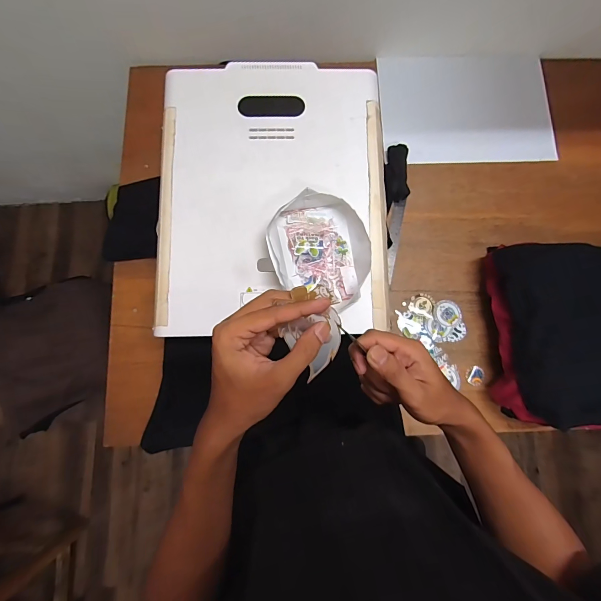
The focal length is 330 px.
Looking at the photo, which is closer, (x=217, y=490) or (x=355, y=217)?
(x=217, y=490)

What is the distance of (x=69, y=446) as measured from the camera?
1.422 meters

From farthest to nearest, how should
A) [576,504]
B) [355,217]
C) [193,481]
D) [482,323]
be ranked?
[576,504], [482,323], [355,217], [193,481]

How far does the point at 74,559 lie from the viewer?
1.304m

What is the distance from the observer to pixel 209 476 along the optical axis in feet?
0.965

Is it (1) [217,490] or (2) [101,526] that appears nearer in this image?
(1) [217,490]

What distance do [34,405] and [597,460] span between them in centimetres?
211.7

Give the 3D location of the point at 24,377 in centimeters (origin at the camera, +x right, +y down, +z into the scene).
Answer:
(-79.6, 22.2, 95.2)

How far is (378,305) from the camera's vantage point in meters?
0.566

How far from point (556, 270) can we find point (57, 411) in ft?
4.472

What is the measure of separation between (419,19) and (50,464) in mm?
2040

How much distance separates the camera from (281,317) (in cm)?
27.7

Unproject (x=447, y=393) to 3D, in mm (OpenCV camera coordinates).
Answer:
(145, 91, 324)

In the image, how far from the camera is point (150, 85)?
2.737ft

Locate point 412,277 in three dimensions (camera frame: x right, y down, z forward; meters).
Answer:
(0.254, -0.052, 0.747)

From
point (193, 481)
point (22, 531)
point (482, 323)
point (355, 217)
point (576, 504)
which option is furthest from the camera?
point (576, 504)

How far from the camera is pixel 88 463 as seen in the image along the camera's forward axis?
1.396 metres

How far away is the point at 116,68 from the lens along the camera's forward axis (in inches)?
40.59

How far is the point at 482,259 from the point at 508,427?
0.363m

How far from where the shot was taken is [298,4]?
95.7cm

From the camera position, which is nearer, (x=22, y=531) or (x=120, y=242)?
(x=120, y=242)

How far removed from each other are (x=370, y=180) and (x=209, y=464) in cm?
51.6

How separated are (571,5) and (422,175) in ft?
1.671
